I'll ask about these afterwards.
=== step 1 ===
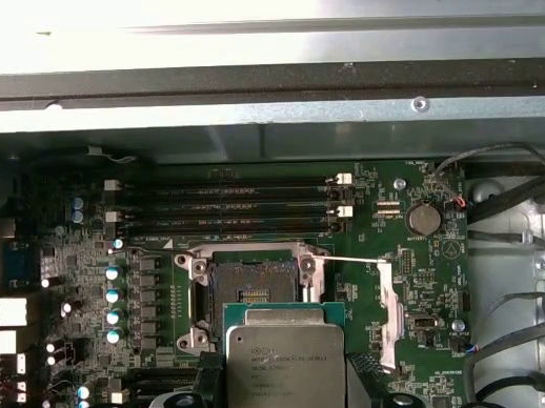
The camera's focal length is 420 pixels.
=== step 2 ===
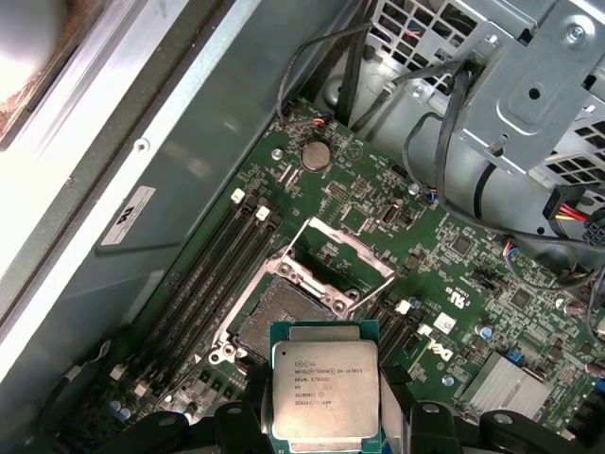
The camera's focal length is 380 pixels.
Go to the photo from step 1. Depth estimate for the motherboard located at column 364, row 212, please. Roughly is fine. Roughly 28 cm from the viewpoint.
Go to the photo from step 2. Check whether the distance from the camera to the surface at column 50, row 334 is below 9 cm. no
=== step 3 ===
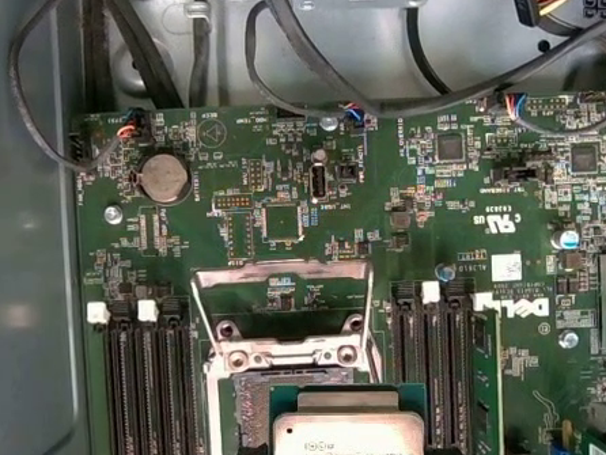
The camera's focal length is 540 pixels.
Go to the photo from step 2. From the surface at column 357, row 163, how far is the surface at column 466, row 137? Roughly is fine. Looks like 9 cm.
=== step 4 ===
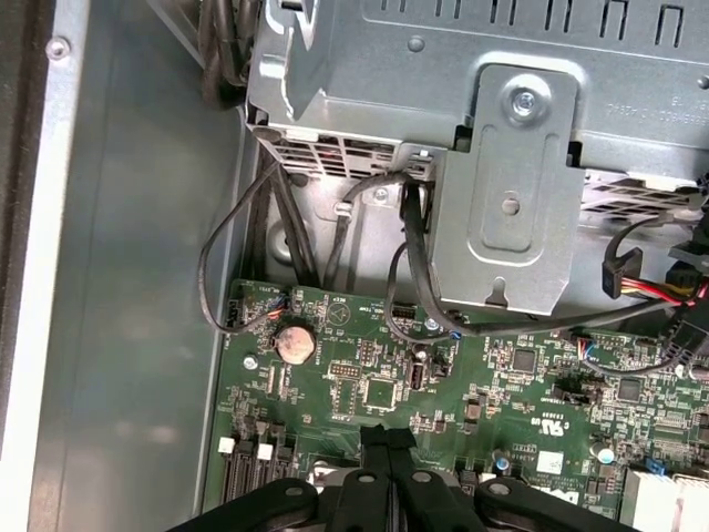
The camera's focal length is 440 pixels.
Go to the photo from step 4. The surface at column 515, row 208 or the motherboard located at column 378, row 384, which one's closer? Going with the surface at column 515, row 208.
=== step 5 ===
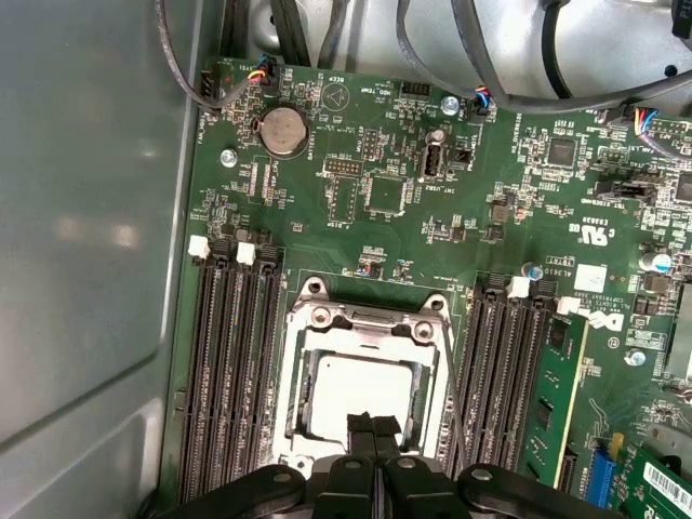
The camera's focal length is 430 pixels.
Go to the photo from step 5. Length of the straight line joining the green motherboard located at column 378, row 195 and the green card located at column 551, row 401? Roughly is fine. They're about 11 cm apart.
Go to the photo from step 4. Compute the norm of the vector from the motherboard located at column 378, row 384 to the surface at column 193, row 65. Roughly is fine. About 17 cm.
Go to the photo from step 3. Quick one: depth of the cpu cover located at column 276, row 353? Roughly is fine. About 22 cm.
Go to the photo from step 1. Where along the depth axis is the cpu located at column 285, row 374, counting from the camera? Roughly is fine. It's about 15 cm away.
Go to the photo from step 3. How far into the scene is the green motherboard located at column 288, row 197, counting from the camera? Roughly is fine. 23 cm from the camera.
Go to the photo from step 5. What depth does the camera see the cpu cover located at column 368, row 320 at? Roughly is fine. Maybe 19 cm.
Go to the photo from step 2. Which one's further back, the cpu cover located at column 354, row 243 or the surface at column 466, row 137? The cpu cover located at column 354, row 243 is the farther one.
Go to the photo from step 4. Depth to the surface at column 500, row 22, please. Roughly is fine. It's about 15 cm away.
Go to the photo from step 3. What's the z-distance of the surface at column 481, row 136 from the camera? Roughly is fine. 23 cm, roughly.
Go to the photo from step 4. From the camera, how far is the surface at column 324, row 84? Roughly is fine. About 15 cm.
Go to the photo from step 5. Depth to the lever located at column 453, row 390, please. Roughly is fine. I'd say 20 cm.
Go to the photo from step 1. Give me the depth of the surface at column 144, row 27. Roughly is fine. I'd say 30 cm.
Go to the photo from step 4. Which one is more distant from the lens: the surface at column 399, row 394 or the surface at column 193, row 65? The surface at column 399, row 394 is further away.
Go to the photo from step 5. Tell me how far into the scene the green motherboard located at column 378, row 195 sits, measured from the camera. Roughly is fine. Its depth is about 19 cm.
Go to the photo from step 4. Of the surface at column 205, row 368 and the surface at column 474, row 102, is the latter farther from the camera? no
